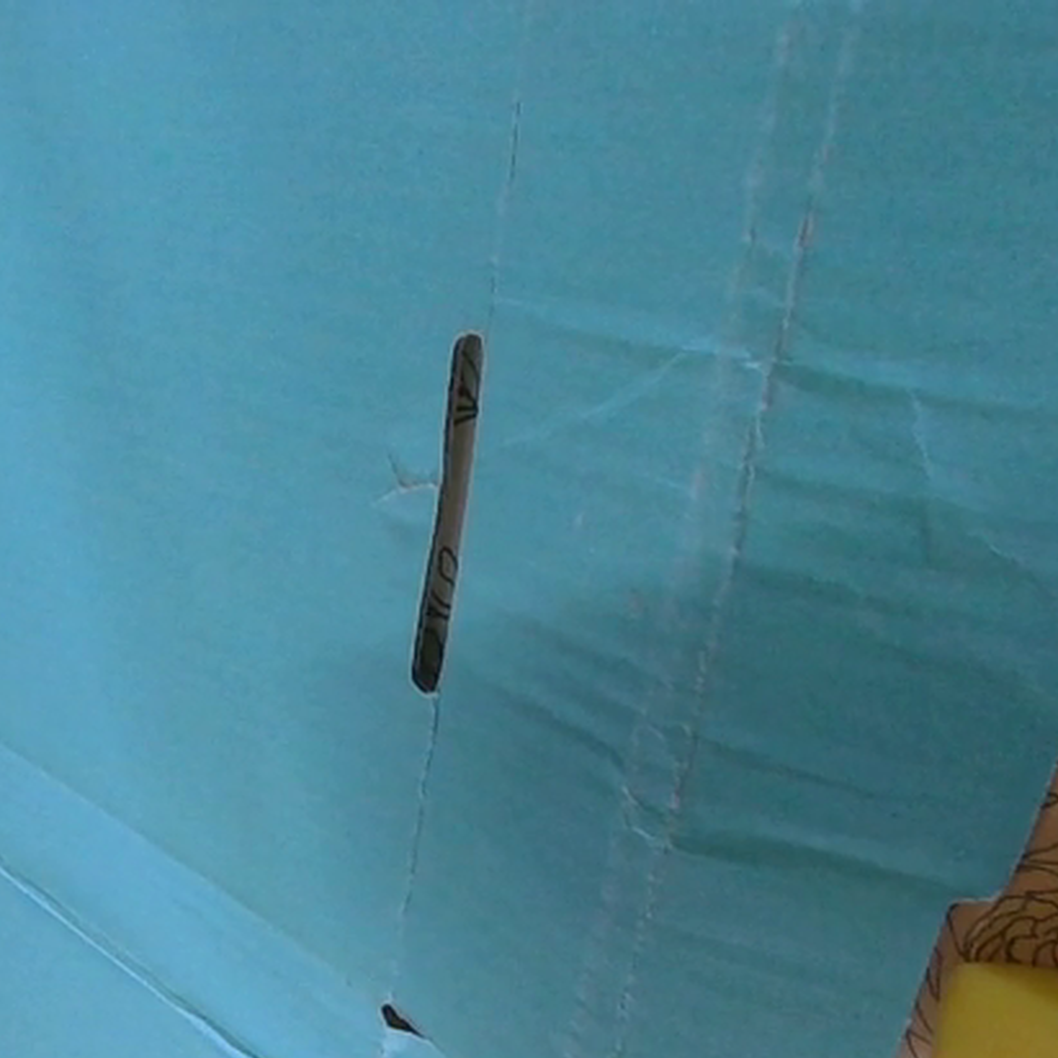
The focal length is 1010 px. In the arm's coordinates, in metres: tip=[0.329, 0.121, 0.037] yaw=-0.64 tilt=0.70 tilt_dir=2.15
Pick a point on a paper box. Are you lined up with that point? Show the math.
Paper box: at (57, 462)
Going straight down, the gripper lands at: (592, 893)
Gap right in the image ≈ -0.094 m
Gap up in the image ≈ 0.046 m
Image right, in the arm's axes = (cos(yaw), sin(yaw)) = (cos(-0.64), sin(-0.64)) = (0.802, -0.597)
Image up, in the arm's axes = (-sin(yaw), cos(yaw)) = (0.597, 0.802)
Move = gap right * image right + gap up * image up = -0.094 * (0.802, -0.597) + 0.046 * (0.597, 0.802) = (-0.048, 0.093) m
New position = tip + move = (0.329, 0.121) + (-0.048, 0.093) = (0.281, 0.214) m
Distance to move = sqrt((-0.048)^2 + 0.093^2) = 0.105 m
Lined up (within 0.02 m)? 0.105 >= 0.02, so no
